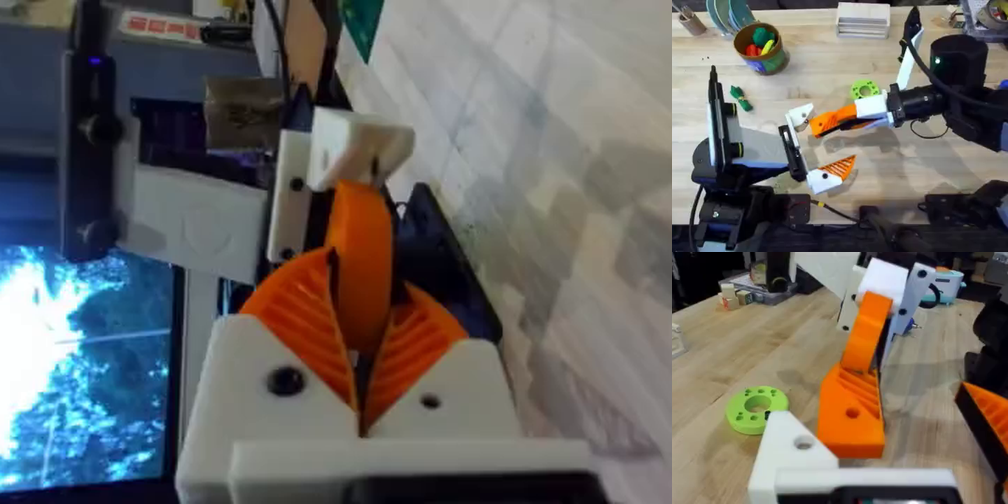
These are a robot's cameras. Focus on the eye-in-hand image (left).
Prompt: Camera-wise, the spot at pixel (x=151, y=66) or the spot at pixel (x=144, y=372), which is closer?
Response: the spot at pixel (x=151, y=66)

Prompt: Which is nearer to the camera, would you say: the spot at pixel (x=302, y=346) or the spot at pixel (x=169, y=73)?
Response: the spot at pixel (x=302, y=346)

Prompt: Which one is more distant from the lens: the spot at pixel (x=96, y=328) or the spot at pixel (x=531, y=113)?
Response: the spot at pixel (x=96, y=328)

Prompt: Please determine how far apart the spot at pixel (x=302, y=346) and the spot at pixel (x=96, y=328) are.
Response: approx. 3.49 metres

